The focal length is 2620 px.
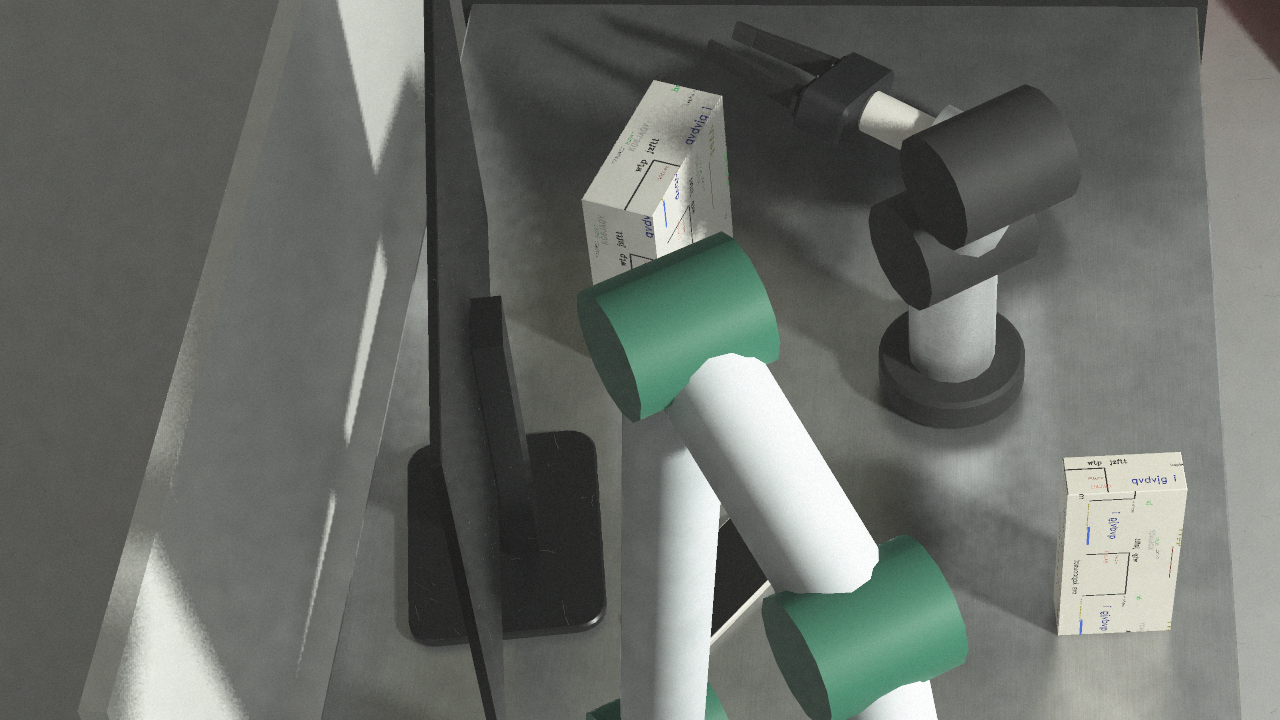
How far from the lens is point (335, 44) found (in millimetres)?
2327

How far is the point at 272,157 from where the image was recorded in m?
2.12

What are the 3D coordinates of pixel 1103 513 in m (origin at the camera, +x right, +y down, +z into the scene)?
(0.364, 0.121, 2.055)

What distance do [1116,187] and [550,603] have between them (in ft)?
2.34

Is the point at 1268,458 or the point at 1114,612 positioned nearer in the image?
the point at 1114,612

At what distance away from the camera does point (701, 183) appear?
2.33 m

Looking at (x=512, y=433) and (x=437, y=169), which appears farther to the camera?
(x=512, y=433)

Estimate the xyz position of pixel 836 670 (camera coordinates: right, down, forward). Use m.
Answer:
(0.105, 0.166, 1.400)

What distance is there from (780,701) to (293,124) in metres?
0.63

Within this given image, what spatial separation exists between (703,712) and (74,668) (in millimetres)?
1330

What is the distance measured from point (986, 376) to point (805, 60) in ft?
1.33

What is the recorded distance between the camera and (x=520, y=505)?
7.272ft

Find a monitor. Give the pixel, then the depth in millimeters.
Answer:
(487, 434), 2158 millimeters

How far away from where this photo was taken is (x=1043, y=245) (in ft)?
8.12

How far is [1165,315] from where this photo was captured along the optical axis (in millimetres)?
2404

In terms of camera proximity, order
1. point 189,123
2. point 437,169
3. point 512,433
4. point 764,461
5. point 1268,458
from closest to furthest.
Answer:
point 764,461 < point 437,169 < point 512,433 < point 1268,458 < point 189,123

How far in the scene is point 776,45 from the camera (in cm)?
255.3

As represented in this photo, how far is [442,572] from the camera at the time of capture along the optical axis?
2.26 m
